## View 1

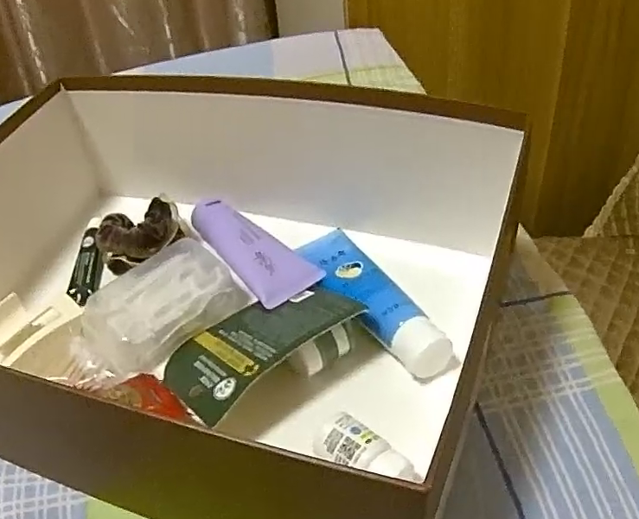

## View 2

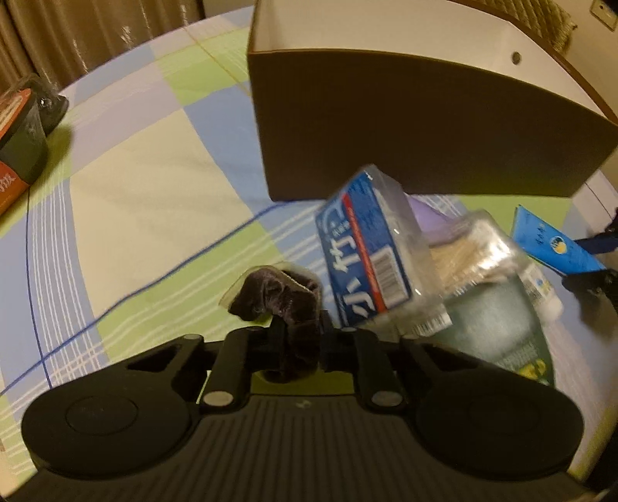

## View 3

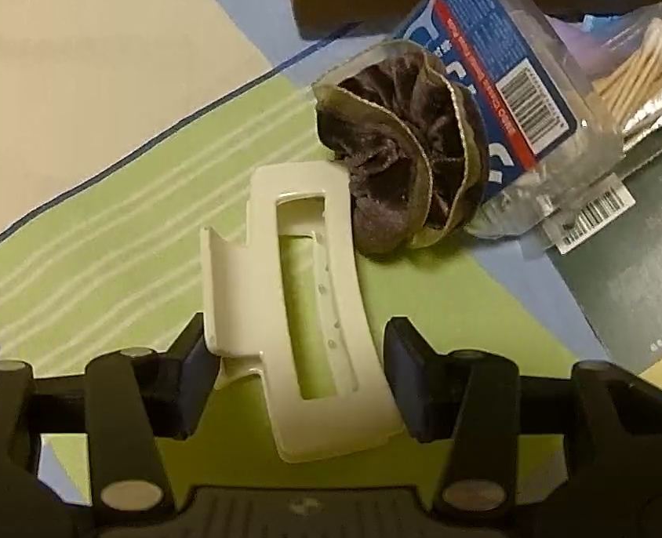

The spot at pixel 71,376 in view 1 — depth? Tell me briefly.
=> Somewhere near 0.350 metres.
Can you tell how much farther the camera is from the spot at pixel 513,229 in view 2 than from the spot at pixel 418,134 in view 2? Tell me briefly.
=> 0.049 metres more distance.
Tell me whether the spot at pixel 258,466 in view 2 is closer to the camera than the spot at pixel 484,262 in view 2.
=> Yes.
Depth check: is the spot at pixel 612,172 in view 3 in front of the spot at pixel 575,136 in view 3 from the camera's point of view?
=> No.
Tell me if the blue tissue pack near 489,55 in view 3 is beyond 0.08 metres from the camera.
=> Yes.
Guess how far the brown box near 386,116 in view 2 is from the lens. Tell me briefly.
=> Roughly 0.139 metres.
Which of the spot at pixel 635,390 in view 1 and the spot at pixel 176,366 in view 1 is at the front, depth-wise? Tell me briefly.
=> I'd say the spot at pixel 176,366 in view 1.
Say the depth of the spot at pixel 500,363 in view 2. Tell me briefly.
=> Around 0.130 metres.
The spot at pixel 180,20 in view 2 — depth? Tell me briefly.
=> It's about 0.928 metres away.
